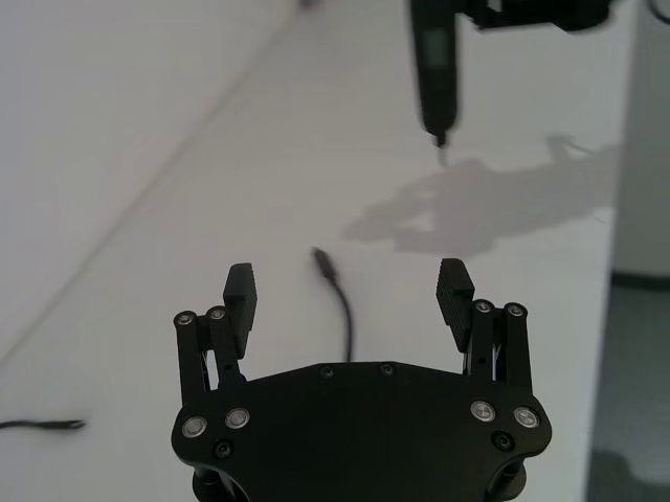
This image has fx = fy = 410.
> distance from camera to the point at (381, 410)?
roughly 10.3 cm
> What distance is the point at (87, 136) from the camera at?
roughly 52.5 cm
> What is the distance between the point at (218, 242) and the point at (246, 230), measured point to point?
roughly 3.5 cm
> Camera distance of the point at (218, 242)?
roughly 42.9 cm
